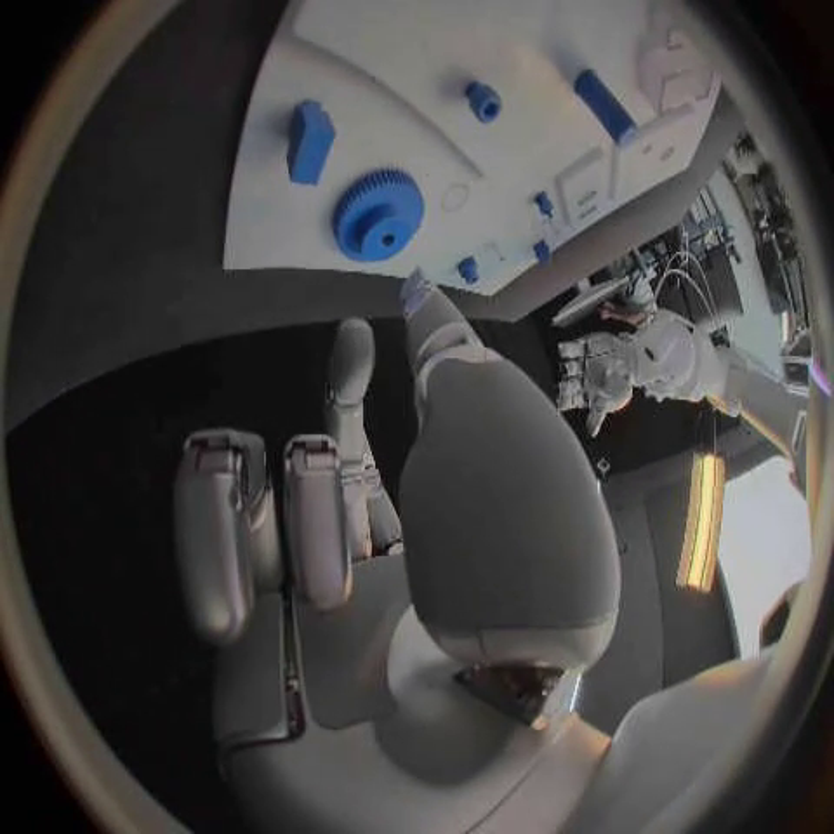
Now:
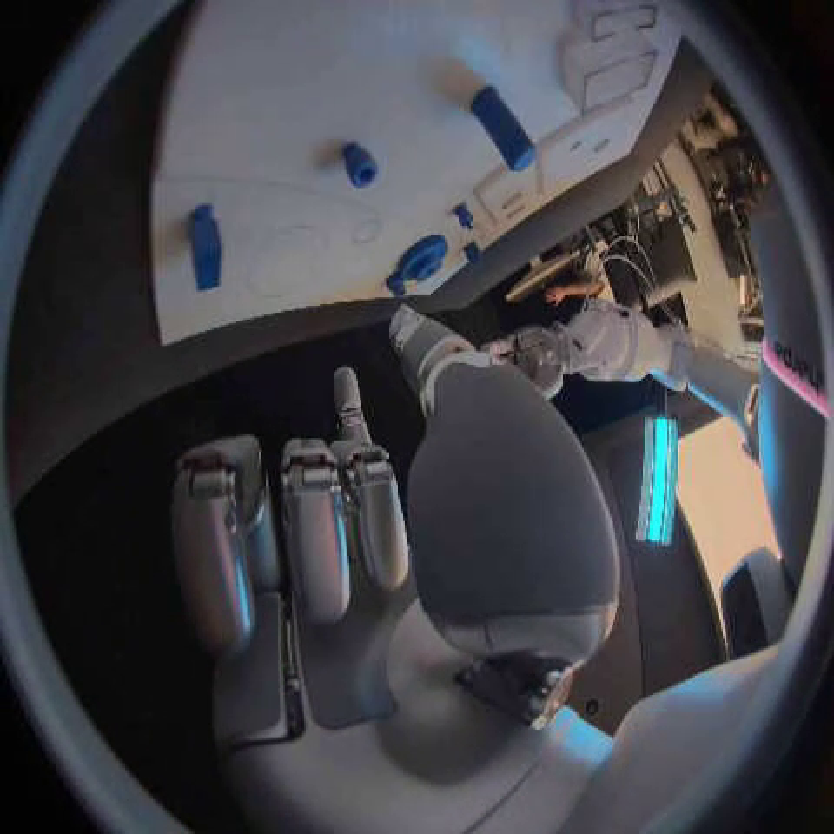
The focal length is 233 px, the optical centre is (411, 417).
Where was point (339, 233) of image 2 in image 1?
[431, 190]
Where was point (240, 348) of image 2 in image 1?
[302, 308]
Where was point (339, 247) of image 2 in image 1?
[427, 208]
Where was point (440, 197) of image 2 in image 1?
[530, 174]
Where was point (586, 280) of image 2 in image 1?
[634, 308]
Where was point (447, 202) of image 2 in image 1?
[533, 184]
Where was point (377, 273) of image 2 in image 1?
[454, 253]
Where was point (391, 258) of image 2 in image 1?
[470, 237]
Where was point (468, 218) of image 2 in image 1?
[549, 206]
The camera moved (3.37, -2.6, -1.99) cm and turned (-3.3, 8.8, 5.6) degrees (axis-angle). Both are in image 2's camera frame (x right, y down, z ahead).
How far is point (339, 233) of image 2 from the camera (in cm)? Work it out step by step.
In image 1: (431, 190)
Lens distortion: too large to triangulate
Estimated depth ≈ 14.4 cm
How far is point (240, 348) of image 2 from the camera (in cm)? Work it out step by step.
In image 1: (302, 308)
Lens distortion: too large to triangulate
Estimated depth ≈ 19.7 cm
